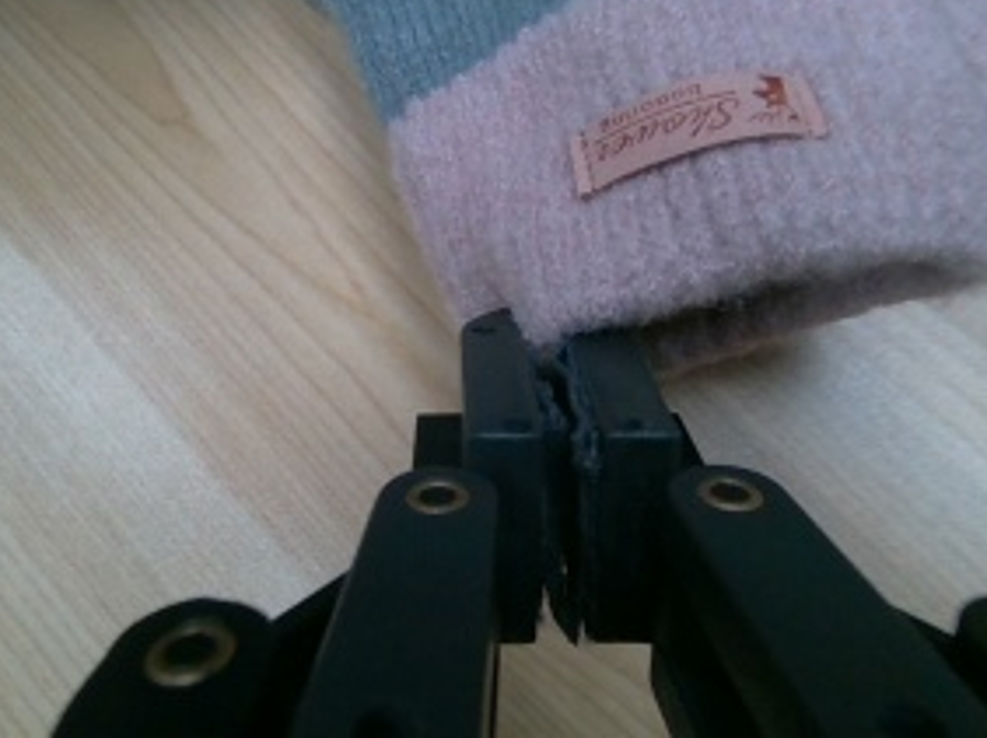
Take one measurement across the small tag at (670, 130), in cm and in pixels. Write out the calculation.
Real size ≈ 3.2 cm
Edges: (577, 155), (810, 93)
Size in pixels = √((810 − 577)² + (155 − 93)²) = 241 px
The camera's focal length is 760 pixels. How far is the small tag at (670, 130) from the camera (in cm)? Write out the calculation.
Depth = focal length × real size ÷ size in pixels = 760 × 3.2 ÷ 241 = 10.1 cm
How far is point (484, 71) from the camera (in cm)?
12.1
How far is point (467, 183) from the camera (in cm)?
10.2
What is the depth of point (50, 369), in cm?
13.5
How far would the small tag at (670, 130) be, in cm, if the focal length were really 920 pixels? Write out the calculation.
Depth = focal length × real size ÷ size in pixels = 920 × 3.2 ÷ 241 = 12.2 cm
